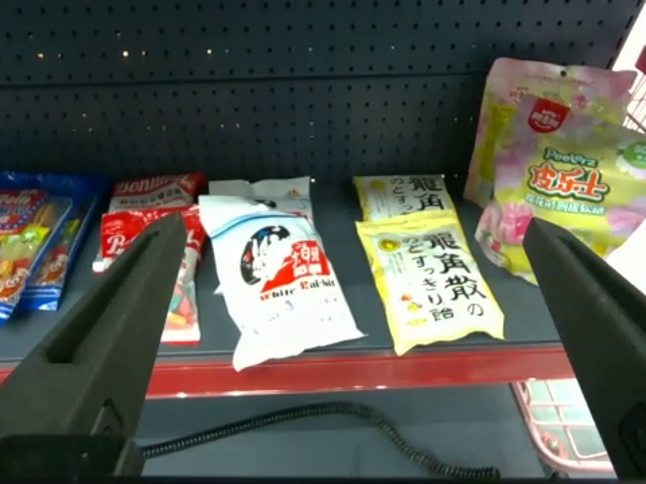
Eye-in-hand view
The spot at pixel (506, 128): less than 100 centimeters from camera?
Yes

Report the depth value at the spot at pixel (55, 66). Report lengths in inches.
About 20.4 inches

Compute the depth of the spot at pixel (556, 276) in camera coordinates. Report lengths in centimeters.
About 11.7 centimeters

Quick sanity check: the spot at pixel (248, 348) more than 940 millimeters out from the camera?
No

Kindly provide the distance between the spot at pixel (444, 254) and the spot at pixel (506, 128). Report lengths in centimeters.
About 15.6 centimeters

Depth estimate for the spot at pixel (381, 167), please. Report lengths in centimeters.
About 63.9 centimeters

